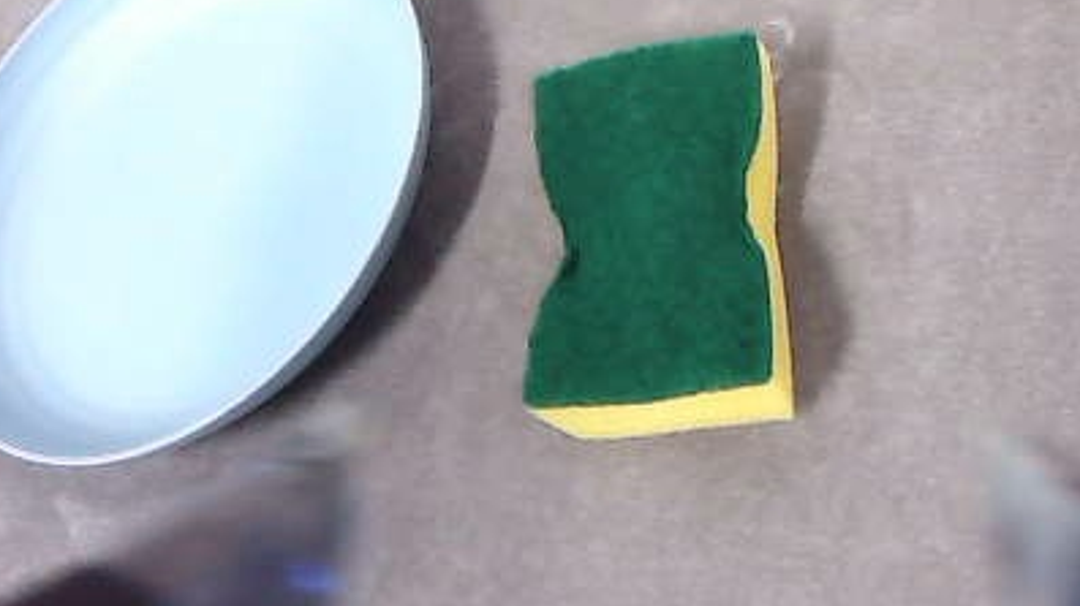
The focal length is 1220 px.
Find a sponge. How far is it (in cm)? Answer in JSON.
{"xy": [662, 232], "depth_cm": 31.1}
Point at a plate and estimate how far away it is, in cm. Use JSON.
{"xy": [180, 180], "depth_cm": 42.1}
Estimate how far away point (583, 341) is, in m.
0.308
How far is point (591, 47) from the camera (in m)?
0.384
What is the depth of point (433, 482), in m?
0.346
